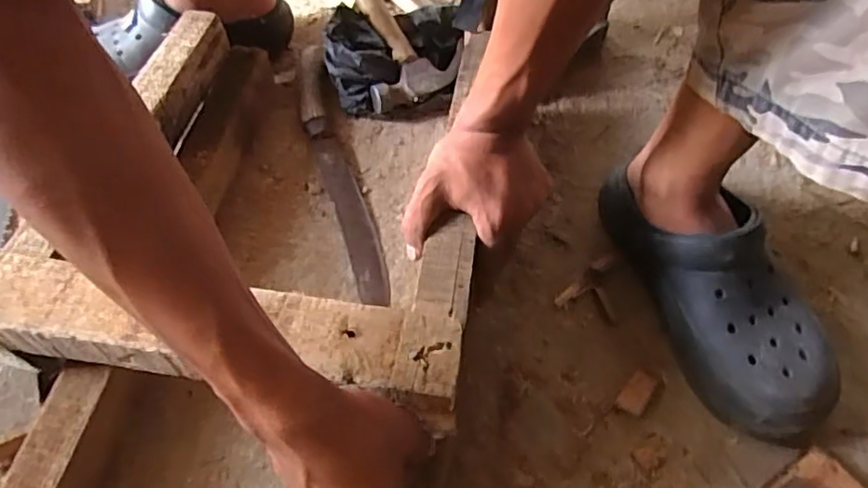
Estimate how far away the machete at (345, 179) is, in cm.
63.1
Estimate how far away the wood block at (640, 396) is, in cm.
50.3
